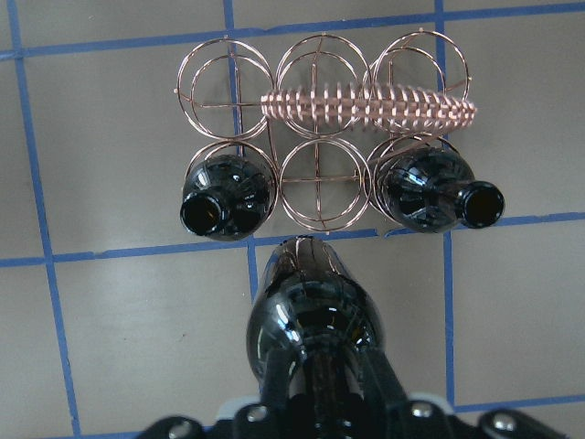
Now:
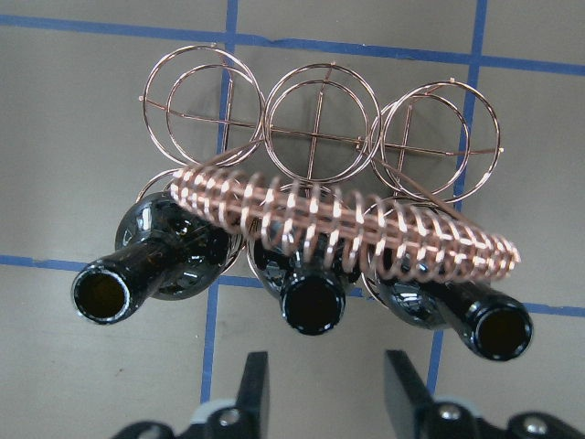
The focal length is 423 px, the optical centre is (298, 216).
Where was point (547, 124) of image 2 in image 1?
[509, 60]
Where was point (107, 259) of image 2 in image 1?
[198, 192]
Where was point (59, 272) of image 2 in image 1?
[118, 259]
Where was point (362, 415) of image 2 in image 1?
[396, 337]
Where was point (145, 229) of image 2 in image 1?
[205, 184]
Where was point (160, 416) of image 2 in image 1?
[222, 369]
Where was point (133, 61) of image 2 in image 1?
[152, 68]
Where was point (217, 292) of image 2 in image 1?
[254, 253]
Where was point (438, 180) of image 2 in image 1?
hidden
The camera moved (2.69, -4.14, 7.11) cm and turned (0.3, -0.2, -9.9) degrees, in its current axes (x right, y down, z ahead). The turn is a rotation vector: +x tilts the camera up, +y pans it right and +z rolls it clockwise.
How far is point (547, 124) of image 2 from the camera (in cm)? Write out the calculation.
Same point in image 1: (509, 60)
Lens distortion: small
With the camera's turn undone = (509, 60) rotated by (-0.3, 0.2, 9.9) degrees = (534, 101)
Parallax in y = 101 - 124 = -23 px
Pixels from centre = 101 - 216 = -115 px
Depth = (focal length × move down - pixels from centre × move ahead) / parallax = (423 × (-4.14) - (-115) × 7.11) / (-23) = (-1751.22 - (-817.65)) / (-23) = -933.57 / (-23) = 40.6 cm
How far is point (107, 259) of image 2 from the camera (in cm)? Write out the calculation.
Same point in image 1: (198, 192)
Lens distortion: small
With the camera's turn undone = (198, 192) rotated by (-0.3, 0.2, 9.9) degrees = (205, 178)
Parallax in x = 205 - 107 = 98 px
Pixels from centre = 205 - 298 = -93 px
Depth = (focal length × move right - pixels from centre × move ahead) / parallax = (423 × 2.69 - (-93) × 7.11) / 98 = (1137.87 - (-661.23)) / 98 = 1799.1 / 98 = 18.4 cm
